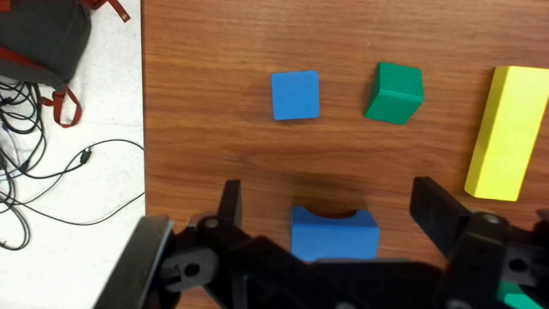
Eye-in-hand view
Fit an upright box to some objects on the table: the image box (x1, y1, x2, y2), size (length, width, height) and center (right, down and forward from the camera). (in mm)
- green block: [364, 62, 424, 124]; [39, 32, 22]; [81, -41, 214] mm

